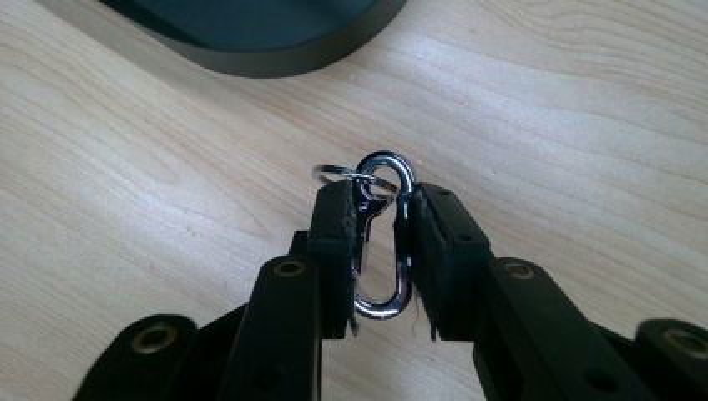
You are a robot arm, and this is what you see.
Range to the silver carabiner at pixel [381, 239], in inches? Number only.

6.3

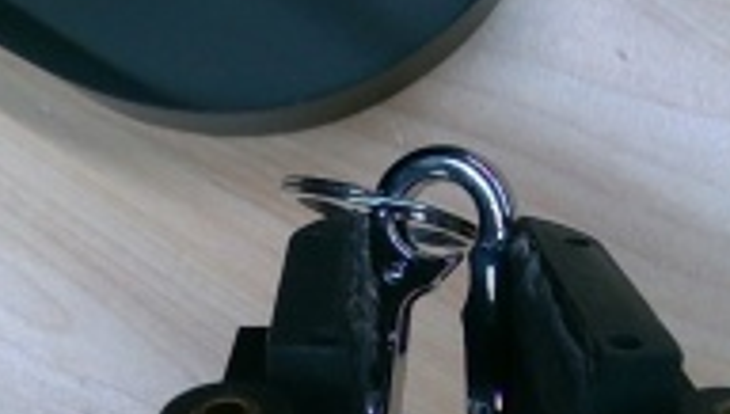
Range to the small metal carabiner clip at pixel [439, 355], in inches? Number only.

7.6

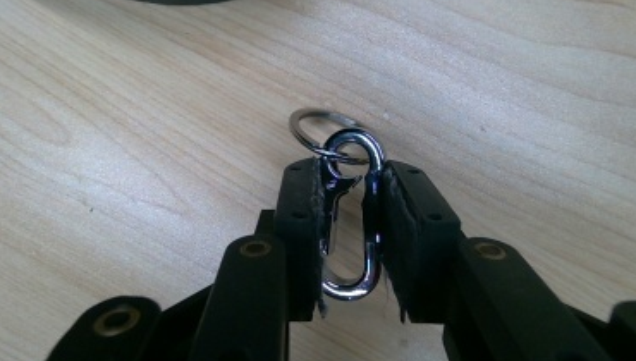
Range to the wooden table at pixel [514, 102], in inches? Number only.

4.9

